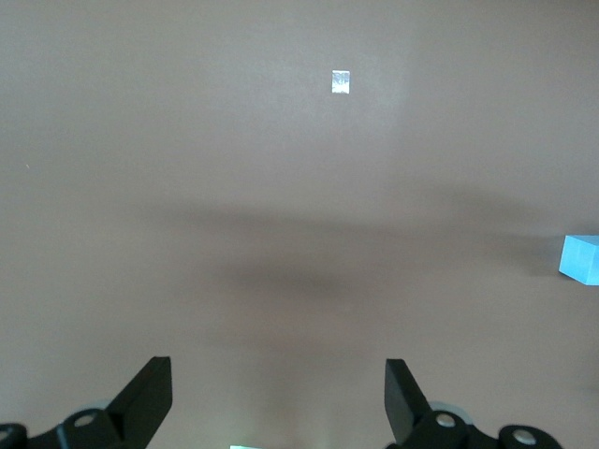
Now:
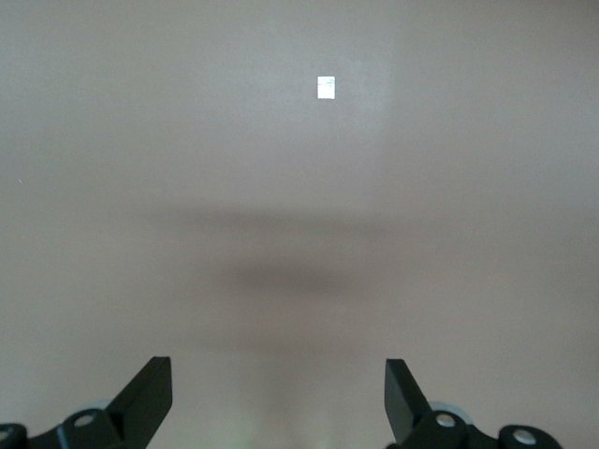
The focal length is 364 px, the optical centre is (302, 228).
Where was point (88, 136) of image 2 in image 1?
[96, 121]
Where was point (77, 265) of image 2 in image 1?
[79, 253]
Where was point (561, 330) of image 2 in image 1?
[564, 335]
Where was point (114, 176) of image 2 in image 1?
[121, 164]
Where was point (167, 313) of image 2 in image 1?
[169, 306]
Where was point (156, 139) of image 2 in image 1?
[166, 128]
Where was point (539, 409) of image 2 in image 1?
[540, 414]
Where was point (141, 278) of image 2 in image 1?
[144, 269]
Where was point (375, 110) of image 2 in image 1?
[389, 107]
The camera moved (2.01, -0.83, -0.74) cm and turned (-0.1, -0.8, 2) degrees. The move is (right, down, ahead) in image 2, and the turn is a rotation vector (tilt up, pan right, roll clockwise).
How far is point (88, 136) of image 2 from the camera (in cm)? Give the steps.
Same point in image 1: (96, 121)
Lens distortion: small
Without the rotation = (96, 121) rotated by (0.1, 0.8, -2) degrees = (99, 128)
Parallax in x = 99 - 88 = 11 px
Pixels from centre = 99 - 302 = -203 px
Depth = (focal length × move right - pixels from centre × move ahead) / parallax = (364 × 2.01 - (-203) × (-0.74)) / 11 = (731.64 - 150.22) / 11 = 581.42 / 11 = 52.9 cm
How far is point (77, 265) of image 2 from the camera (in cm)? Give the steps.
Same point in image 1: (79, 253)
Lens distortion: small
Without the rotation = (79, 253) rotated by (0.1, 0.8, -2) degrees = (87, 260)
Parallax in x = 87 - 77 = 10 px
Pixels from centre = 87 - 302 = -215 px
Depth = (focal length × move right - pixels from centre × move ahead) / parallax = (364 × 2.01 - (-215) × (-0.74)) / 10 = (731.64 - 159.1) / 10 = 572.54 / 10 = 57.3 cm
